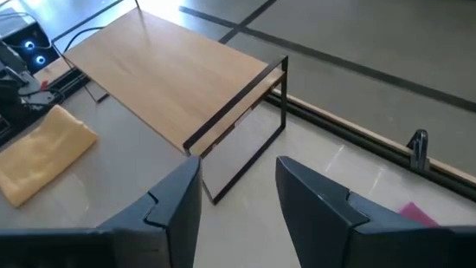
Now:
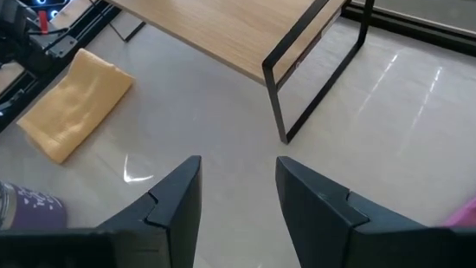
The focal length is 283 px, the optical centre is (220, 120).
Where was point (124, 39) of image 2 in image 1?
[96, 100]
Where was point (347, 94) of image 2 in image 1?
[267, 166]
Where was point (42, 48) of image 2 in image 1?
[22, 99]
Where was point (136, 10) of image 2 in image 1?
[101, 84]
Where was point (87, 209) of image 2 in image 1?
hidden
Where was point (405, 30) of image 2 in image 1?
[315, 120]
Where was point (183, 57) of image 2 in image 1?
[143, 122]
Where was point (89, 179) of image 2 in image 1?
[40, 224]
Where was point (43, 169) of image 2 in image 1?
out of view
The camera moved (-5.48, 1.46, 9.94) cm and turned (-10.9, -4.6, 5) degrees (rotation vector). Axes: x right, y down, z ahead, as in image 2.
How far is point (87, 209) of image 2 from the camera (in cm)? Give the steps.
Match in image 1: hidden, so can't triangulate
Estimated depth ≈ 43.0 cm
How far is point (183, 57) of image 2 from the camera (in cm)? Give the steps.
Match in image 1: (143, 122)
Lens distortion: small
With the camera's turn undone = (143, 122) rotated by (10.9, 4.6, -5) degrees = (164, 74)
Disparity in x = 164 - 183 = -19 px
Pixels from centre = 164 - 220 = -56 px
Depth = (focal length × move right - pixels from centre × move ahead) / disparity = (283 × (-5.48) - (-56) × 9.94) / (-19) = (-1550.84 - (-556.64)) / (-19) = -994.2 / (-19) = 52.3 cm
